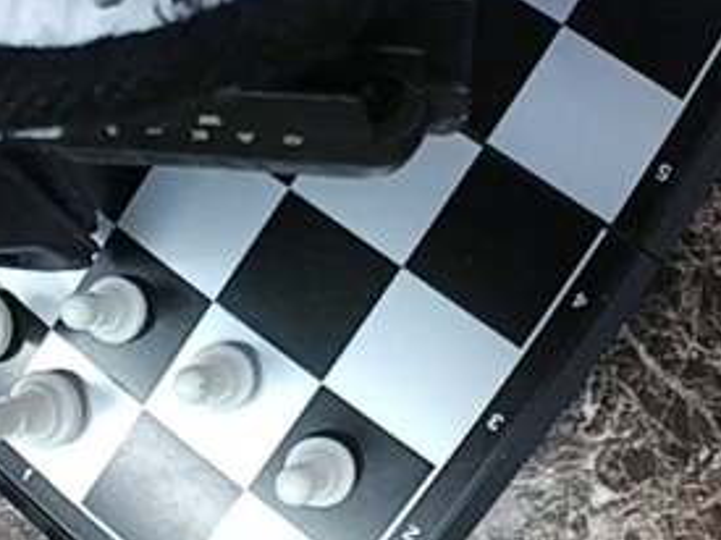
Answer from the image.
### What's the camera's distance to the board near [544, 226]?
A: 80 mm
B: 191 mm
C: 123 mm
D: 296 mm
B

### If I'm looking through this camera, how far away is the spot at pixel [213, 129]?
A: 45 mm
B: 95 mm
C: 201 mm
B

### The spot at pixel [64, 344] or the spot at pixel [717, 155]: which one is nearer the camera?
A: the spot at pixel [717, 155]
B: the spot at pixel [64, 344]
A

